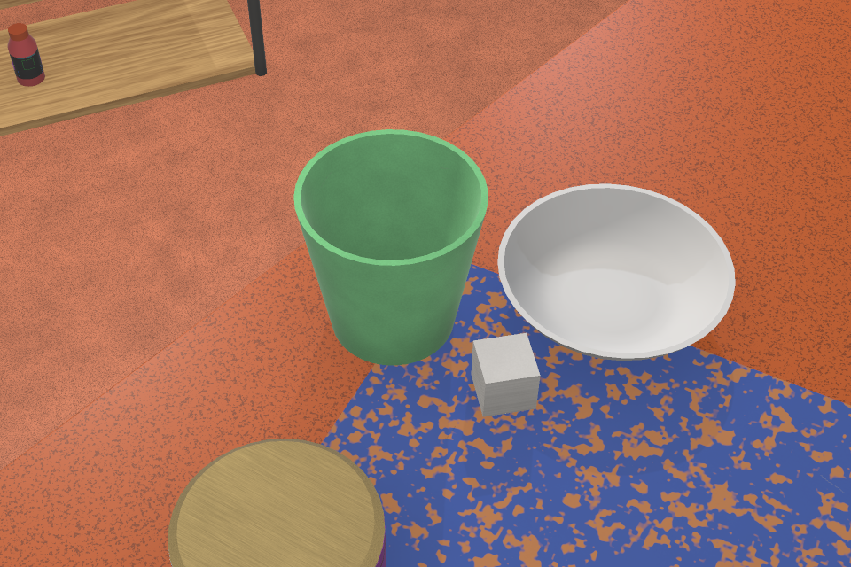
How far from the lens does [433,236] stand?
60.7cm

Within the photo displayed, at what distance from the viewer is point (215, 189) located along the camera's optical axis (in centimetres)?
196.5

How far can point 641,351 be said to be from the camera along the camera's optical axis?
0.589m

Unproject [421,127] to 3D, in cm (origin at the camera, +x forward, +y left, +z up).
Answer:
(206.6, 0.6, 25.4)

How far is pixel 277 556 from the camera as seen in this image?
1.600 ft

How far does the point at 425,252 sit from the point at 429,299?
0.215 feet

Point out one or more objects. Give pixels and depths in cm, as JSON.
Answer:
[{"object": "cube", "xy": [504, 375], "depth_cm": 56.0}]

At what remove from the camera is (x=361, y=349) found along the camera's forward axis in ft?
1.931

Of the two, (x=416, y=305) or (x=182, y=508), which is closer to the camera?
(x=182, y=508)

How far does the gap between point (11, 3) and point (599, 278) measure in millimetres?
1493

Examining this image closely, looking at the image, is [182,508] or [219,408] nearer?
[182,508]

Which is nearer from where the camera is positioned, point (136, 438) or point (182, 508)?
point (182, 508)

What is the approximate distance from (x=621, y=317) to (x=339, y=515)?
0.185m

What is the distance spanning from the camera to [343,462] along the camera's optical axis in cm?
51.7

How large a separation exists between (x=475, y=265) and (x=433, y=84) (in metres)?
1.533

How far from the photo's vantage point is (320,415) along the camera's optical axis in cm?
57.7

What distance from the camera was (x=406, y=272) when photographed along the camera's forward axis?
1.738ft

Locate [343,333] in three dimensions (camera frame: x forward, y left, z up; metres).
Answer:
(0.588, 0.038, -0.023)
